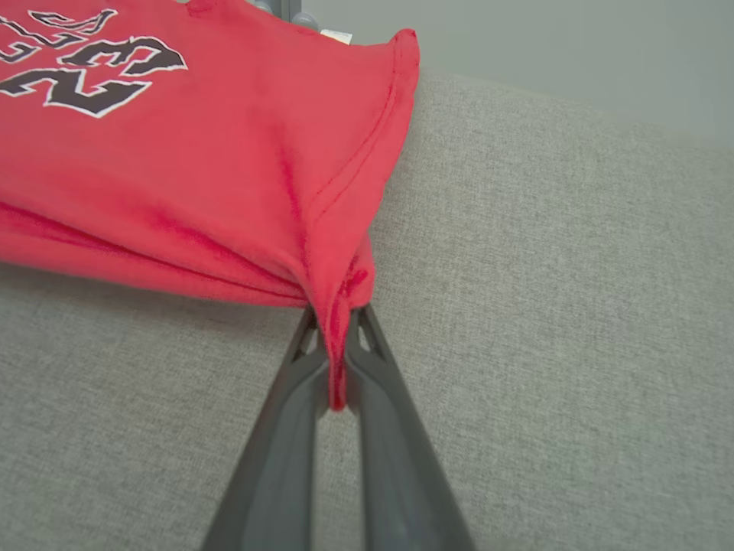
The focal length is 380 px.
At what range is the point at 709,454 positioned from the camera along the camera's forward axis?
0.165 m

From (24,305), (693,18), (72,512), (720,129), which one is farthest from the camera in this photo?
(720,129)

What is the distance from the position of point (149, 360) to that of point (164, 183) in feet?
0.231

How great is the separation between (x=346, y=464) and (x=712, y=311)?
200 millimetres

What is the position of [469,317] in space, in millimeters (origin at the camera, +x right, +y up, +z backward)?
(46, -19, -175)

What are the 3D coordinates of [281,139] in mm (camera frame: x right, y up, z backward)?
(-39, 62, -168)

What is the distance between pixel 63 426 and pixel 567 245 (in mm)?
240

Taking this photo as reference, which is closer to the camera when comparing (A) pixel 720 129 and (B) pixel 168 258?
(B) pixel 168 258

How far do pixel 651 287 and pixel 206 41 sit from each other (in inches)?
11.23

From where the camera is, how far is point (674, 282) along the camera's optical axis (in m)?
0.209

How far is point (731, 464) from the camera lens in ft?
0.542

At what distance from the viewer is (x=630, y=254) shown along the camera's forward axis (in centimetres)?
21.2

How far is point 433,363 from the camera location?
0.161 metres

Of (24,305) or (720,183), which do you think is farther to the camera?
(720,183)

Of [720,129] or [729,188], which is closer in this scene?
[729,188]

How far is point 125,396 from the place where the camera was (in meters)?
0.132

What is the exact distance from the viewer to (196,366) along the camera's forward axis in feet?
0.465

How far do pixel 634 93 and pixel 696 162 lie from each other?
0.357 m

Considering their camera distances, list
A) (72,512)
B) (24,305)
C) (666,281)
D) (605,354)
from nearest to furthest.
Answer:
(72,512), (24,305), (605,354), (666,281)

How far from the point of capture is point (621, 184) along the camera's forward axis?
9.53 inches

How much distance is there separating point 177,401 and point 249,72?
0.176 meters

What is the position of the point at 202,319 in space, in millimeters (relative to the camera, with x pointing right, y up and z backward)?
(-68, -18, -150)

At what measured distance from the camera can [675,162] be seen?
0.267m
